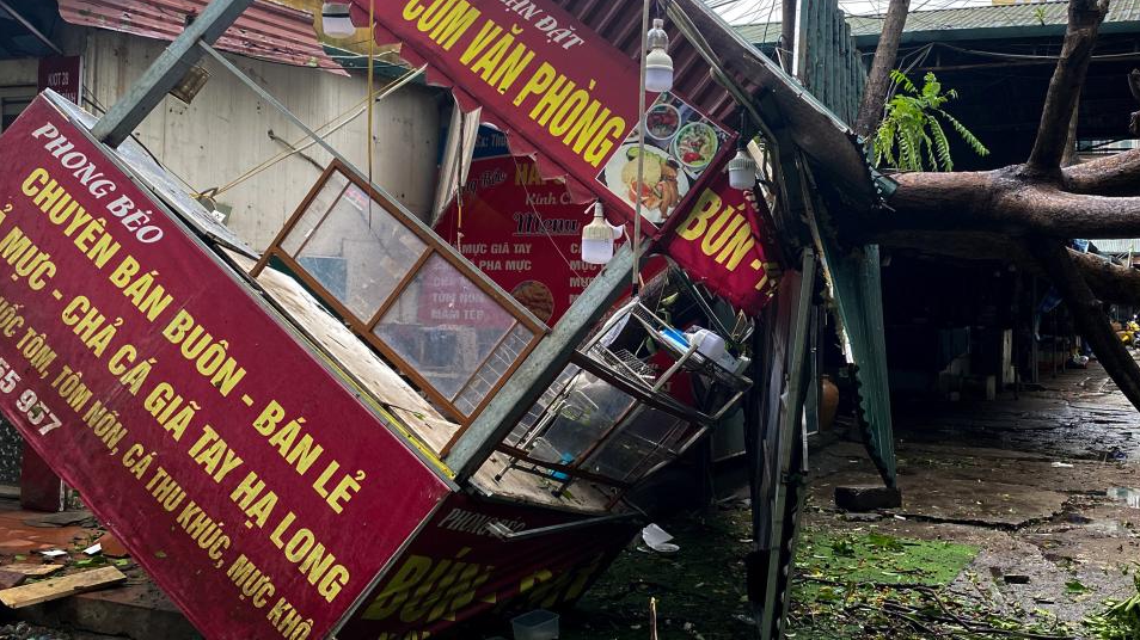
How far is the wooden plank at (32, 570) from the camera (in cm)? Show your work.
Edge pixels: (3, 567), (61, 569)
Physical size ≈ 35.4 cm
Size in the image = sqrt((61 - 3)^2 + (569 - 567)^2) = 58 px
Focal length ≈ 1030 px
Depth = focal length * physical size / size in the image = 1030 * 35.4 / 58 = 628.7 cm
